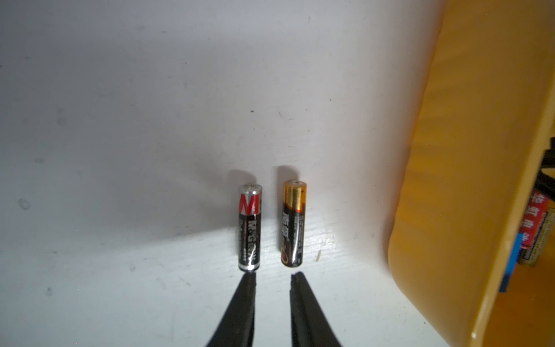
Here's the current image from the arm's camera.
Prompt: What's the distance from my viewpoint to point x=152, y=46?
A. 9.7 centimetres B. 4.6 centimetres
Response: A

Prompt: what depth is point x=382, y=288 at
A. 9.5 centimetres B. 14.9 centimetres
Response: B

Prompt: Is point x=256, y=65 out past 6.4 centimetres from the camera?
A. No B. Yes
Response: B

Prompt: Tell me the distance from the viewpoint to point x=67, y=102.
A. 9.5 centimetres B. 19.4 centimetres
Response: A

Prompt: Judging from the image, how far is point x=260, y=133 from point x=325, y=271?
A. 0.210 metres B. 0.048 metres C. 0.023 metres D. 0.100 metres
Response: D

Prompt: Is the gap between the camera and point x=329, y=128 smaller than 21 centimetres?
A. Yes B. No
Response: A

